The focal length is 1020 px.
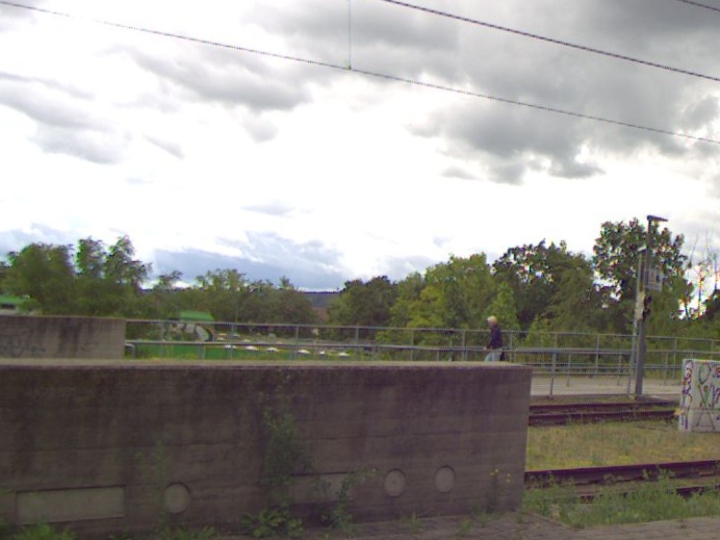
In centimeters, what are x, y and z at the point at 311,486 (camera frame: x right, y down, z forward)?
(-30, 136, 671)

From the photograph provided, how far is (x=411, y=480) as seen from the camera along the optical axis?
7.03 m

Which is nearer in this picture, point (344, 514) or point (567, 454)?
point (344, 514)

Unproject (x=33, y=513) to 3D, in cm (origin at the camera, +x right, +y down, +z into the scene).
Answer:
(-180, 132, 591)

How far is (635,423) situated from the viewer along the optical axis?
1735 centimetres

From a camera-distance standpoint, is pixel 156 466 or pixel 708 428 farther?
pixel 708 428

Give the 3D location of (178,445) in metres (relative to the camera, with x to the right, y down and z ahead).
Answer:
(-1.09, 1.03, 6.35)

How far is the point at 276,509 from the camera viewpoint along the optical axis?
6.54m

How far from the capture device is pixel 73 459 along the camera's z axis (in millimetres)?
6056

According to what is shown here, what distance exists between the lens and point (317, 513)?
662 cm

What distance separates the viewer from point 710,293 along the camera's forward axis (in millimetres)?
76792

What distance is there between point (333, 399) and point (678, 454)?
30.5ft

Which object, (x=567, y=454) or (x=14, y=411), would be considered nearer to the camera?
(x=14, y=411)

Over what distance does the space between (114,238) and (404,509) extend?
79.4 feet

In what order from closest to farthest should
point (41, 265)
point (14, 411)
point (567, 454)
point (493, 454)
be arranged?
point (14, 411) → point (493, 454) → point (567, 454) → point (41, 265)

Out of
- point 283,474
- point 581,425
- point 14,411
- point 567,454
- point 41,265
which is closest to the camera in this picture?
point 14,411

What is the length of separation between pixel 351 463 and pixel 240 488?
727 millimetres

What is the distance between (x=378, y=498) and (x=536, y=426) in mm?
10386

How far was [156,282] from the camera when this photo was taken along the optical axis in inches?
1174

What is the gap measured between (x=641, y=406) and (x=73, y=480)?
15.8 meters

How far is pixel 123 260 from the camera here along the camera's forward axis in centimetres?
3191

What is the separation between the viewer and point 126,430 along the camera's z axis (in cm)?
617

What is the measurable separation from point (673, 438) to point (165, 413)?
38.1 feet
